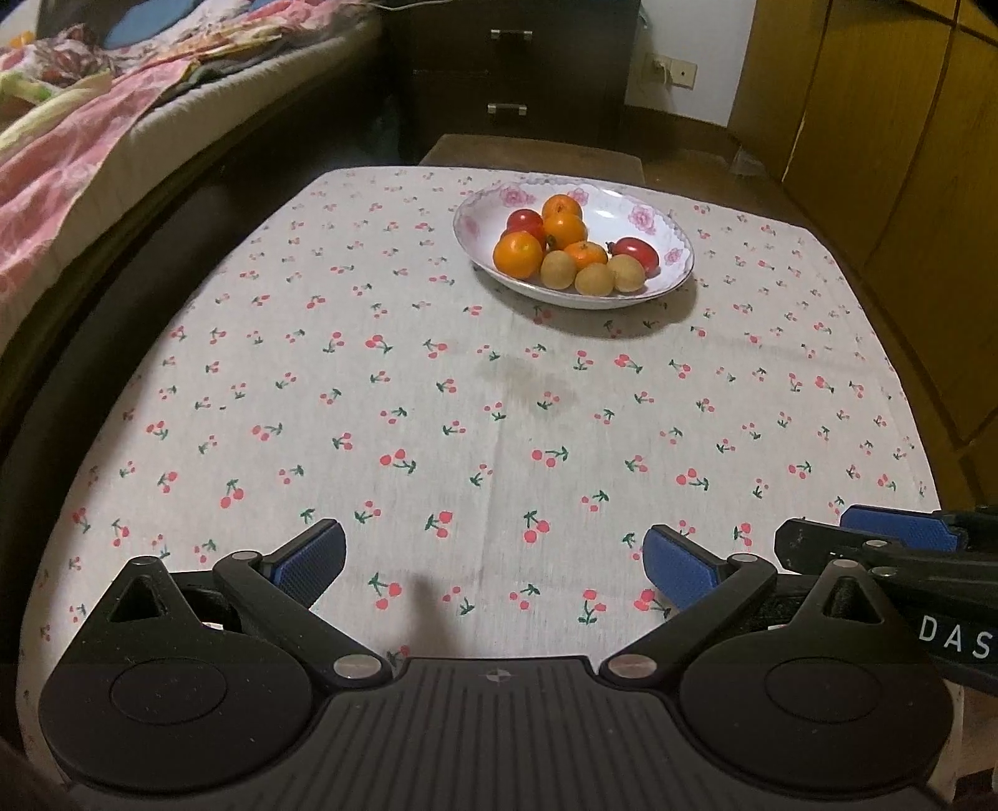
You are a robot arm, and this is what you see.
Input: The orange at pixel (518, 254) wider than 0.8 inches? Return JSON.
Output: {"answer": true}
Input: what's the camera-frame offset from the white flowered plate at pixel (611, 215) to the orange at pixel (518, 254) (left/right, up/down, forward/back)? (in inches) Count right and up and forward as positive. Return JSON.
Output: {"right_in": -3.5, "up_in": -2.9, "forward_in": -3.3}
